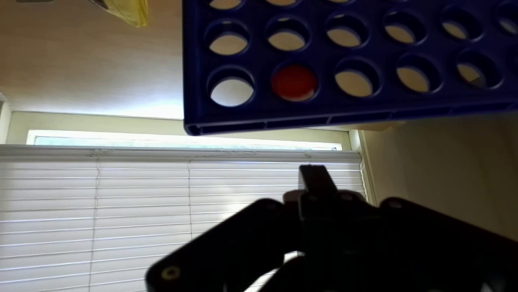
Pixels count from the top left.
**how wide the red disc is (millimetres)? Number only.**
25

**What's the distance from my viewpoint to the rack (millimetres)? Number only.**
153

